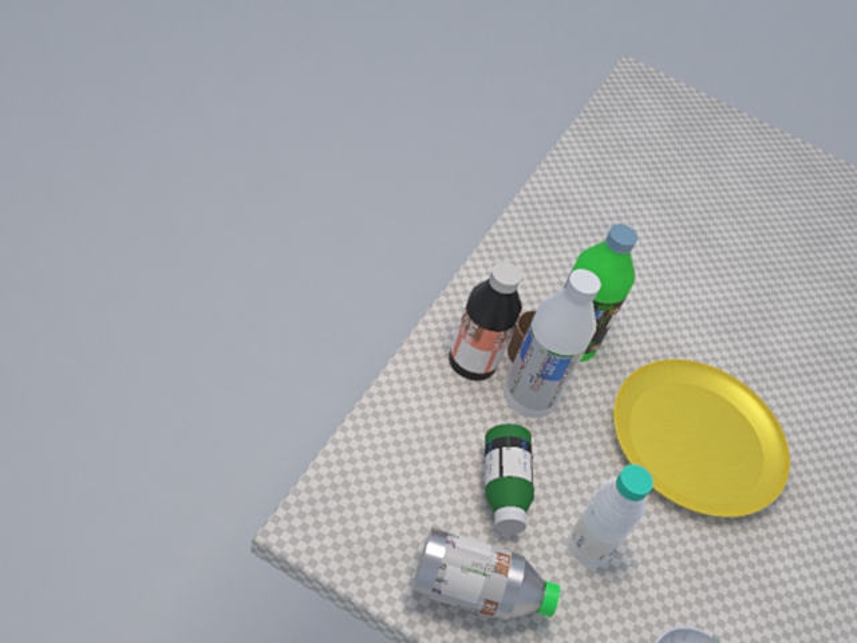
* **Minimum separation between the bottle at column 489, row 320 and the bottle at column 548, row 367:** 15mm
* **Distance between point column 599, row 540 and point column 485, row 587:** 126mm
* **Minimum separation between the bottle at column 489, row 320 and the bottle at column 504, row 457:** 82mm
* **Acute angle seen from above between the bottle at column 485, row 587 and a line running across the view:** 13 degrees
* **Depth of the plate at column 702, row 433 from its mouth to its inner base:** 14mm
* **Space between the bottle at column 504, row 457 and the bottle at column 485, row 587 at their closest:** 30mm
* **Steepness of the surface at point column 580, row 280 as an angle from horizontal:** 1 degree
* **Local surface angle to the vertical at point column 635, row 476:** 90 degrees
